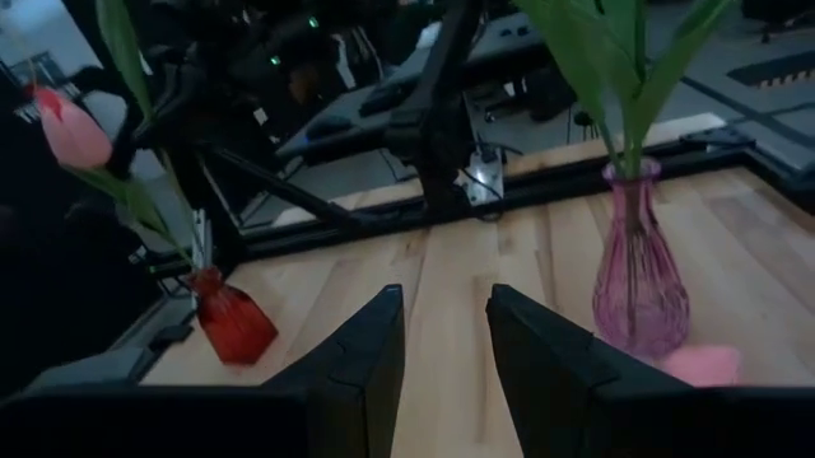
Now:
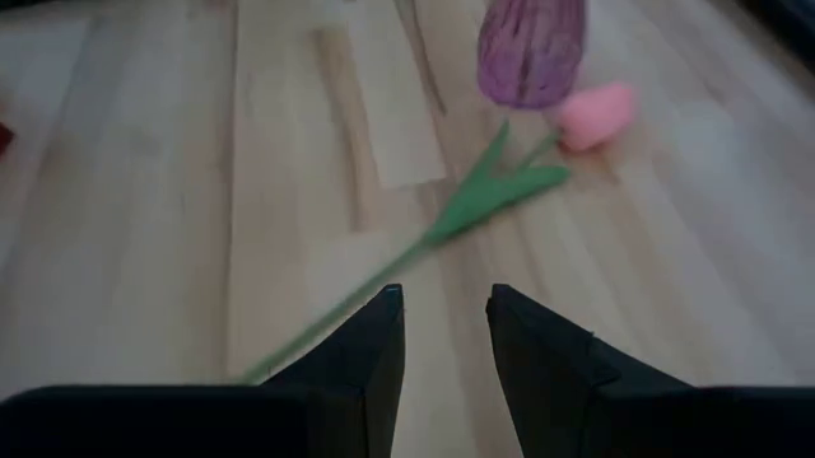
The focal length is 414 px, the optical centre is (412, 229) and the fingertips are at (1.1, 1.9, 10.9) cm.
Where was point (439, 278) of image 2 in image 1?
out of view
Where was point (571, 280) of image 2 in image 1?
out of view
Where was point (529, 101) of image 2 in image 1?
[639, 349]
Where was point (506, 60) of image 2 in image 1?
[613, 318]
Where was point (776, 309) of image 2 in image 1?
out of view
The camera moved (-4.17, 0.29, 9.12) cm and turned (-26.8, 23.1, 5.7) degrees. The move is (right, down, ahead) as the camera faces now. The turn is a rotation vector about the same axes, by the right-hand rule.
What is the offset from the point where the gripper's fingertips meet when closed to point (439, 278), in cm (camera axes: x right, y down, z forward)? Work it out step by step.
Match in image 1: out of view, so can't triangulate
Depth by eye ≈ 21.9 cm
Right of the camera = (x − centre x) × depth ÷ focal length = (439 − 412) × 21.9 ÷ 414 = 1.4 cm
Down from the camera = (y − centre y) × depth ÷ focal length = (278 − 229) × 21.9 ÷ 414 = 2.6 cm
Offset = (right, down, depth) − fingertips = (1.4, 2.6, 21.9) − (1.1, 1.9, 10.9) = (0.3, 0.7, 11.0) cm
Between the fingers? no
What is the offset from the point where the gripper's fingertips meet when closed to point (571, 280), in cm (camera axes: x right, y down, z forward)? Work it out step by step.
Match in image 1: out of view, so can't triangulate
Depth by eye ≈ 21.3 cm
Right of the camera = (x − centre x) × depth ÷ focal length = (571 − 412) × 21.3 ÷ 414 = 8.2 cm
Down from the camera = (y − centre y) × depth ÷ focal length = (280 − 229) × 21.3 ÷ 414 = 2.6 cm
Offset = (right, down, depth) − fingertips = (8.2, 2.6, 21.3) − (1.1, 1.9, 10.9) = (7.1, 0.7, 10.4) cm
Between the fingers? no
